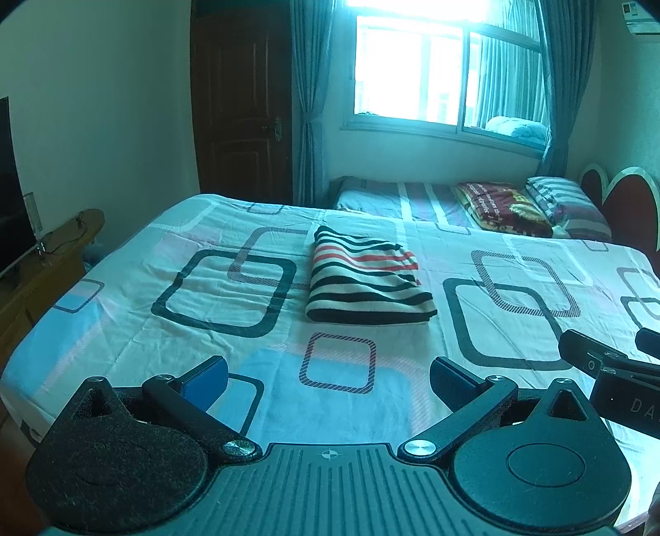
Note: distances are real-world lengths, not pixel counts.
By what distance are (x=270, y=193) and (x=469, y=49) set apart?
1931mm

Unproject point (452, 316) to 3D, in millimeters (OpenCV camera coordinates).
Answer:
(230, 58, 548)

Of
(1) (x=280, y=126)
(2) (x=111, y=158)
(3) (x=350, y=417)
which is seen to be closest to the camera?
(3) (x=350, y=417)

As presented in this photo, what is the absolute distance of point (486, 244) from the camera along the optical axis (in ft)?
2.572

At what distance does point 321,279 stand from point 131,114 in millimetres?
1899

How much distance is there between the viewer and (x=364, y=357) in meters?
0.465

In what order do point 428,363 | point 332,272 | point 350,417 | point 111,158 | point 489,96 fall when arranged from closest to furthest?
1. point 350,417
2. point 428,363
3. point 332,272
4. point 111,158
5. point 489,96

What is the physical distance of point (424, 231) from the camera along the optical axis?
823mm

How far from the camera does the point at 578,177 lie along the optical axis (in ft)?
5.836

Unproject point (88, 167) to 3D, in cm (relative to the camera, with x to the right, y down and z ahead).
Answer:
(-136.6, -67.0, 124.6)

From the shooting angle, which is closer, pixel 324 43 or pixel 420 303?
pixel 420 303

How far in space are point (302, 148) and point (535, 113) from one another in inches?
109.66

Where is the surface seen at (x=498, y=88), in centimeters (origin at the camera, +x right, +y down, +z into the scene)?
(188.9, -222.7, 256.1)

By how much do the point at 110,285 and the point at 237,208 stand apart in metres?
0.464

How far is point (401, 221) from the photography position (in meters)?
0.866

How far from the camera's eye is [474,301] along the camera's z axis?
586mm

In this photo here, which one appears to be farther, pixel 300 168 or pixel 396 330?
pixel 300 168

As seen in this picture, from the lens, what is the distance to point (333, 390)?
0.412 metres

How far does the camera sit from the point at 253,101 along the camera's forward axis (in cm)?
193.1

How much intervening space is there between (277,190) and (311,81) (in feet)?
2.949

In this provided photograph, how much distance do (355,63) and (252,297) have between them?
1.981 m

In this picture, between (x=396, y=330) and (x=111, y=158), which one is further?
(x=111, y=158)

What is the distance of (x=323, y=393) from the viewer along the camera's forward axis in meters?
0.406
